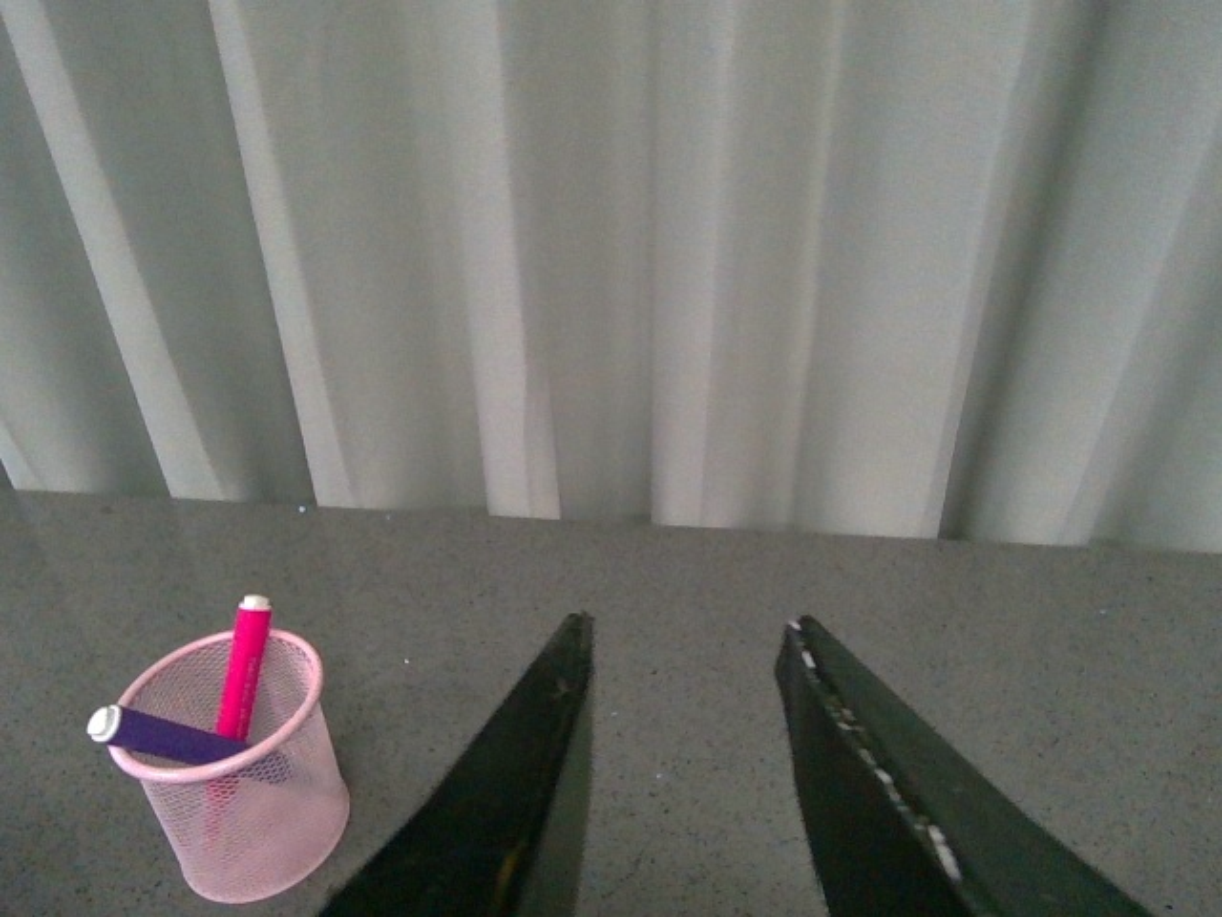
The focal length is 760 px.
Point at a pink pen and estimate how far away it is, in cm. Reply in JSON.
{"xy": [252, 625], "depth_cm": 34.7}
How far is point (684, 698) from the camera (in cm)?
46.8
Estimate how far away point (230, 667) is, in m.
0.348
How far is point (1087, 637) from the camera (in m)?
0.507
